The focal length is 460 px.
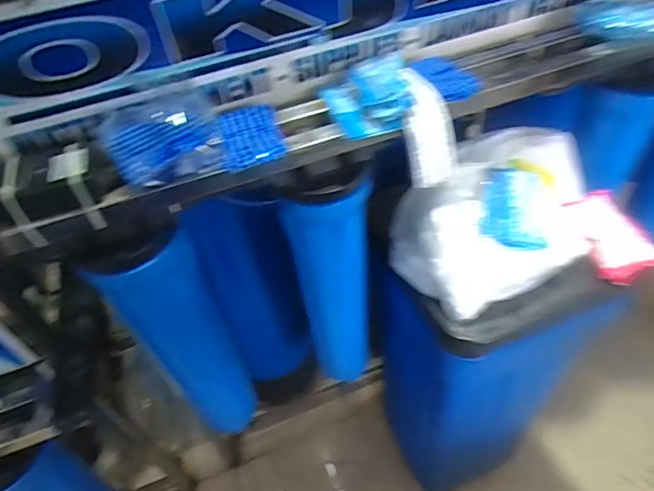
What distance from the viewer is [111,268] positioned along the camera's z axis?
0.53 m

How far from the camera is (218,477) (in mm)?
1243

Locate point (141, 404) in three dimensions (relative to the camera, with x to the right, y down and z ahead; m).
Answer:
(-0.455, 0.389, 1.141)

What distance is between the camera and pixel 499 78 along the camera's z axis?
61.1cm

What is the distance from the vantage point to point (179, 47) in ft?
1.64

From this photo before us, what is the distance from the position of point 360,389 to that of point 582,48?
100.3 cm

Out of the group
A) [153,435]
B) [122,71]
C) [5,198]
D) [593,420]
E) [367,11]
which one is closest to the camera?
[5,198]

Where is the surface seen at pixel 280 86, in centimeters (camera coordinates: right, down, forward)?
(-5.8, -19.7, 57.6)

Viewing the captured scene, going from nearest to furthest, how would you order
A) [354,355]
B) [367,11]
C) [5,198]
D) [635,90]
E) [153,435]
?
[5,198] < [367,11] < [635,90] < [354,355] < [153,435]

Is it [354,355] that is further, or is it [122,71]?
[354,355]

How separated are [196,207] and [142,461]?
2.627ft

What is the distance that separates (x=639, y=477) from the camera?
3.913 ft

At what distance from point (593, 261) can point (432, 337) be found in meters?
0.24

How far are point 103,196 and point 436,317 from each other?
447mm

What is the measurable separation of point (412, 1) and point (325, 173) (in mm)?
243

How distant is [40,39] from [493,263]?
1.841 feet

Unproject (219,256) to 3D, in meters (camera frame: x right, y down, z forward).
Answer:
(-0.186, 0.019, 0.807)

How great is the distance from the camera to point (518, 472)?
1158mm

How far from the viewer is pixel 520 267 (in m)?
0.60

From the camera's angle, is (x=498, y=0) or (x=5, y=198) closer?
(x=5, y=198)

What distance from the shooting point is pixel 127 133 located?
0.49 m

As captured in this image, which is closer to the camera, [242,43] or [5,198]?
[5,198]

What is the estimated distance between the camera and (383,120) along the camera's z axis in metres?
0.50
